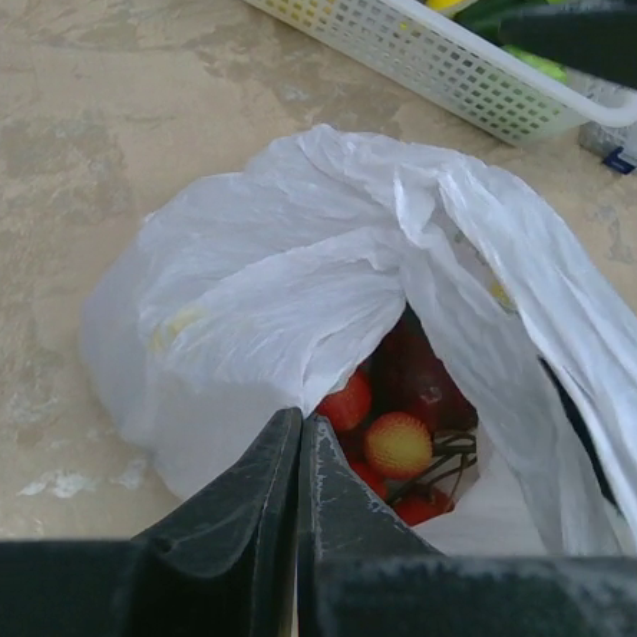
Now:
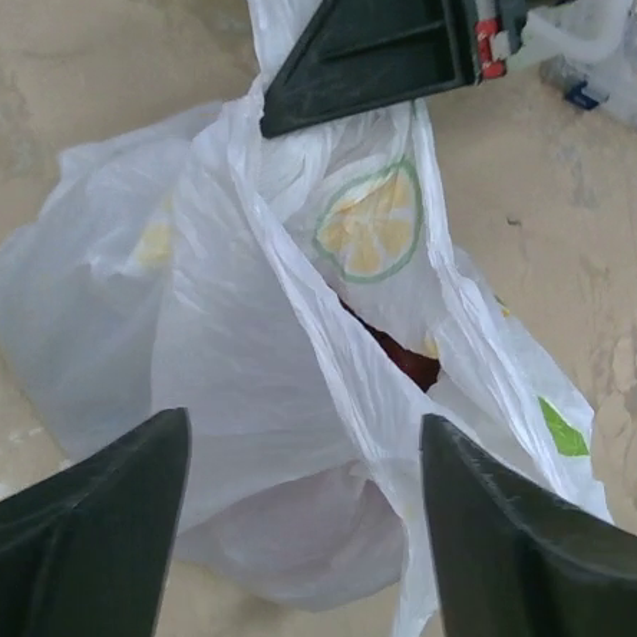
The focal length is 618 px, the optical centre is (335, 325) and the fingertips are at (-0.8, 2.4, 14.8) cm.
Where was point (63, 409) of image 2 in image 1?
[129, 416]
